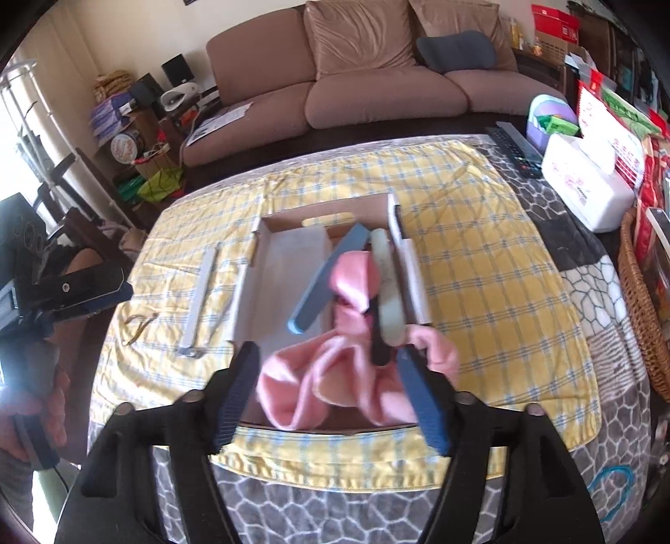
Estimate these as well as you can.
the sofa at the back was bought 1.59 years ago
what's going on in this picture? a gripper is reaching toward an open box holding a pink cloth item and some flat bars, on a covered table in a living room with a sofa behind it.
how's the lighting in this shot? bright on the left, fairly well lit
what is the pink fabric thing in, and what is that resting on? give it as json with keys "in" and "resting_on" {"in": "open box", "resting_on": "yellow checked cloth"}
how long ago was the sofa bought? it was bought 1.59 years ago.
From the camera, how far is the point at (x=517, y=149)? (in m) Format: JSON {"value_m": 0.358}
